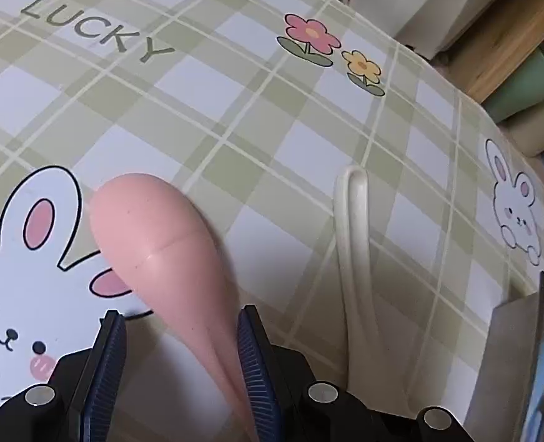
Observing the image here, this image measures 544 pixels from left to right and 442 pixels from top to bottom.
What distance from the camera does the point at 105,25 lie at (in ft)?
0.574

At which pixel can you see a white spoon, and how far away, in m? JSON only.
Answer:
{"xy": [354, 253], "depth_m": 0.172}

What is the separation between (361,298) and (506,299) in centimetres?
12.4

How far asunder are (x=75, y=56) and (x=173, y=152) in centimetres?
7.4

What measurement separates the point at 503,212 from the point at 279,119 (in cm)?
18.3

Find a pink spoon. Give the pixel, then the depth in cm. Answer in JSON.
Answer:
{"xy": [151, 247], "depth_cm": 12.4}

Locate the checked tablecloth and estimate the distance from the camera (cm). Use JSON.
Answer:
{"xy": [60, 97], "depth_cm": 14.7}

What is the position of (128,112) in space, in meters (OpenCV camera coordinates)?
(-0.061, -0.049, 0.157)

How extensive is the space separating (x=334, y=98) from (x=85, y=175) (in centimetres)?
14.4

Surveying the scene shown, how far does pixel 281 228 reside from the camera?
16.2cm

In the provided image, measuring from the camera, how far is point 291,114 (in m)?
0.194

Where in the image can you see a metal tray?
(523, 366)

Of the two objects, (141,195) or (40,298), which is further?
(141,195)

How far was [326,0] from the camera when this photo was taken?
0.894 feet

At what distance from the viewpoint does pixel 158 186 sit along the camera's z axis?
0.459 ft

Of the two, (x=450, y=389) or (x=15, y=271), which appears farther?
(x=450, y=389)

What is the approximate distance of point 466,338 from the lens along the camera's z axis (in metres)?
0.183

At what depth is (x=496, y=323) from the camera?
19.1 centimetres

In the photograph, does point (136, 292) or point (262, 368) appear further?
point (136, 292)

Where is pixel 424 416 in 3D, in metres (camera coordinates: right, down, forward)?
(0.036, 0.042, 0.073)

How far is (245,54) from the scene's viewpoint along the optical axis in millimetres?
203
